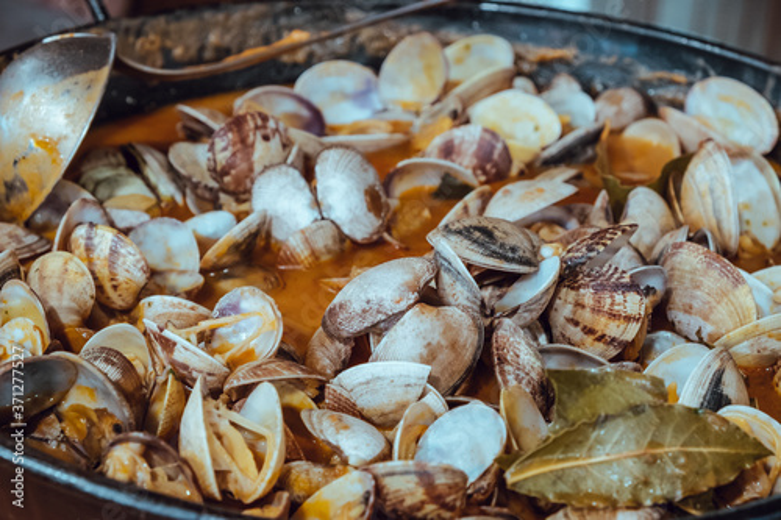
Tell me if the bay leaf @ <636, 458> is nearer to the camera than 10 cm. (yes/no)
No.

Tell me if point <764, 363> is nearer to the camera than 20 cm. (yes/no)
No.

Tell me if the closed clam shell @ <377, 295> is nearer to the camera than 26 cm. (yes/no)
No.

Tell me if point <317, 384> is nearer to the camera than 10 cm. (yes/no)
No.

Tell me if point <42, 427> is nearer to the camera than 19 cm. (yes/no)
No.

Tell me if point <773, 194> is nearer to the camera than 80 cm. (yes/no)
Yes.

